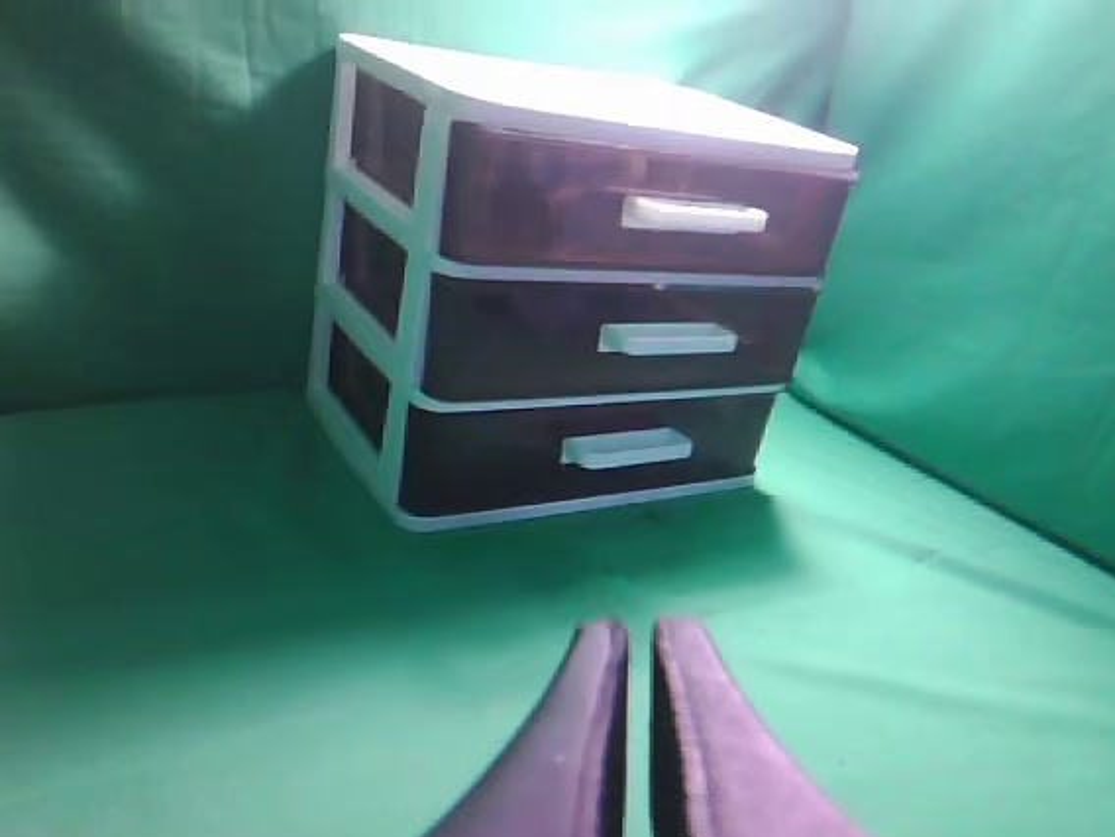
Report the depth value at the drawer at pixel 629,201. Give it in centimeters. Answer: Depth: 64.0 centimeters.
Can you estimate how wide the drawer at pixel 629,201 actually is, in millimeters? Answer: About 79 millimeters.
